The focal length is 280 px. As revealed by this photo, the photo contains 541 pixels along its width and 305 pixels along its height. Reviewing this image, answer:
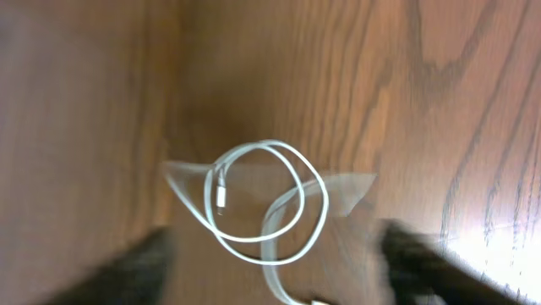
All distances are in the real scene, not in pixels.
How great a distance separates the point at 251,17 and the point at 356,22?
89 mm

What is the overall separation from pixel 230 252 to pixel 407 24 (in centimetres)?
23.4

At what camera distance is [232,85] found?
24.3cm

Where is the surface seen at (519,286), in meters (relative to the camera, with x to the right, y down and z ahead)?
(0.173, 0.093, 0.188)

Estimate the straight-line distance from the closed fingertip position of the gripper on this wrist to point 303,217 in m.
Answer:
0.14

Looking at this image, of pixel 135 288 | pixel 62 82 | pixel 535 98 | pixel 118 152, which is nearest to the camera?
pixel 135 288

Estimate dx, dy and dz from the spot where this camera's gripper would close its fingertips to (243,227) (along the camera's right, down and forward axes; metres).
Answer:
(-0.021, 0.031, 0.142)

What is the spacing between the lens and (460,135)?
0.20 metres

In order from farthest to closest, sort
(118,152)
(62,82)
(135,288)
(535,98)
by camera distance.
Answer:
(62,82)
(118,152)
(535,98)
(135,288)

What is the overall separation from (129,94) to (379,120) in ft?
0.76

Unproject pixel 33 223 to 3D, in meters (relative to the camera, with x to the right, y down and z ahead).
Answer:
(-0.255, 0.078, 0.296)

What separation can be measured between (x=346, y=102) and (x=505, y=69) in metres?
0.11

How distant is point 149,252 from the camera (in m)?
0.08

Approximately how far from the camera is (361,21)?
0.22 m

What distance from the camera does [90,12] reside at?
285 millimetres

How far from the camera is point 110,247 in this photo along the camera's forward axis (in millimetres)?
270

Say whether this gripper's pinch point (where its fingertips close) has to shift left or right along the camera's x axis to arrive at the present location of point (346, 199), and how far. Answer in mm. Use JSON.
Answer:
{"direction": "right", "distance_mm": 62}

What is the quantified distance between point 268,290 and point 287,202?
7.6 cm

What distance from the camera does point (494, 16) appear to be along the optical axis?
0.640ft

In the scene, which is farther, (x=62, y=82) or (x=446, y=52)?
(x=62, y=82)

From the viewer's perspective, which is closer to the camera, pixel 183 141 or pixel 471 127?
pixel 471 127

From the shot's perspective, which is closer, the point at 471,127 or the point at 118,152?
the point at 471,127

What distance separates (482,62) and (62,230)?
40.8 cm

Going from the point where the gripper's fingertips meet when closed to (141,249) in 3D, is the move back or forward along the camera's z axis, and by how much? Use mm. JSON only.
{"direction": "back", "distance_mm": 18}

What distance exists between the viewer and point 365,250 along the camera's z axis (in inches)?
8.37

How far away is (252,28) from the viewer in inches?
9.41

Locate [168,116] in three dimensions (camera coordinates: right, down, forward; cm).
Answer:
(-9.3, -3.3, 25.8)
